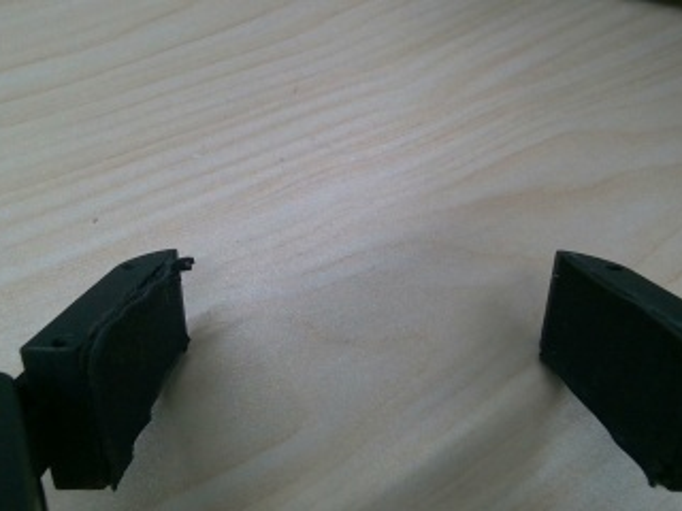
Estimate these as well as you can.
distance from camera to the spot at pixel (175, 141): 0.13 meters
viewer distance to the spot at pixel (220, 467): 0.09 meters
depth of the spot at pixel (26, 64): 0.14 meters
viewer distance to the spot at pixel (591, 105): 0.14 meters
